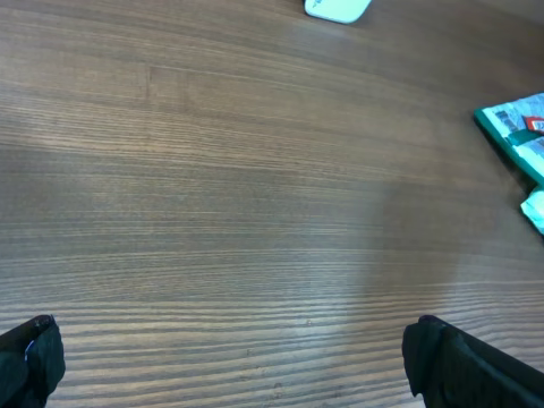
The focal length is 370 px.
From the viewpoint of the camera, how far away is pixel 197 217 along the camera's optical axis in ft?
1.020

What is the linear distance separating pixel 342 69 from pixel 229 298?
1.053 feet

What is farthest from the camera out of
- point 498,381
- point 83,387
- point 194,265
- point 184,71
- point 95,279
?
point 184,71

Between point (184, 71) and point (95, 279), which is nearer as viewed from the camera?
point (95, 279)

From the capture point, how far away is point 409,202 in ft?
1.422

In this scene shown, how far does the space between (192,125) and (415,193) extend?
0.269 meters

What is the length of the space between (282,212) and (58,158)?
0.199 metres

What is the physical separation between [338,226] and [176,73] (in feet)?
0.725

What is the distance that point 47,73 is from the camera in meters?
0.295

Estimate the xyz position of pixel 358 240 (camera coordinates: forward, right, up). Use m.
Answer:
(0.380, 0.087, -0.037)

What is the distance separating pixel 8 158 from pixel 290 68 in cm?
30.2

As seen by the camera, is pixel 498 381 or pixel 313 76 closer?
pixel 498 381

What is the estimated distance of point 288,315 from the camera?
31.7 cm

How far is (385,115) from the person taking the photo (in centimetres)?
47.1

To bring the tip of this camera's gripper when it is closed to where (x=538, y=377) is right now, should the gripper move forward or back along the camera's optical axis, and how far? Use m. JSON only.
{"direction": "back", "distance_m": 0.028}

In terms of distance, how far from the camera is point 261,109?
0.385m

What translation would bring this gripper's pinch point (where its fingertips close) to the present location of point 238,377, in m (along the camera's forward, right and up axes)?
(0.185, -0.016, -0.100)

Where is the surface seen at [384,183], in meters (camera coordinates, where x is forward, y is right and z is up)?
(0.426, 0.126, 0.024)

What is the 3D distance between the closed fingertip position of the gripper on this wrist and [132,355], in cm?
19.6

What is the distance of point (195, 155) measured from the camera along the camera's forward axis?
1.087ft

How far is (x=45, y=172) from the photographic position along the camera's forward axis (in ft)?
0.878

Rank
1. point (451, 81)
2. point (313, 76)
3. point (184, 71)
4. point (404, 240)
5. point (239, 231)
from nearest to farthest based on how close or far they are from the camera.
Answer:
1. point (239, 231)
2. point (184, 71)
3. point (404, 240)
4. point (313, 76)
5. point (451, 81)

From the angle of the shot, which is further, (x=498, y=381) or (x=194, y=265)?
(x=194, y=265)

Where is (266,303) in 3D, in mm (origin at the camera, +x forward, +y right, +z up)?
(312, -5, -84)

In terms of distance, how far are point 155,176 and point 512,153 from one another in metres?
0.478

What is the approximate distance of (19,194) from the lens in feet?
0.833

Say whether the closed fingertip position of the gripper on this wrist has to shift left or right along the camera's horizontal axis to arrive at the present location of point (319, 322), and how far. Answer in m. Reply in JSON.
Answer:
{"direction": "right", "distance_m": 0.051}
